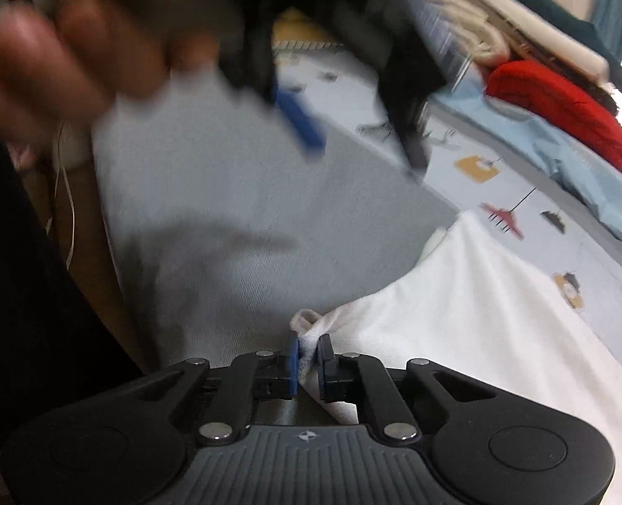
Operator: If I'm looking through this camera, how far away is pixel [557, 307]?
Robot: That's 0.21 m.
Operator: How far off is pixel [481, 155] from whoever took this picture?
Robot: Looks like 0.56 m.
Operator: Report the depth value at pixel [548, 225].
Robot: 0.43 m, roughly.
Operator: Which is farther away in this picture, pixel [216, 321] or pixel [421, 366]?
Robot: Looks like pixel [216, 321].
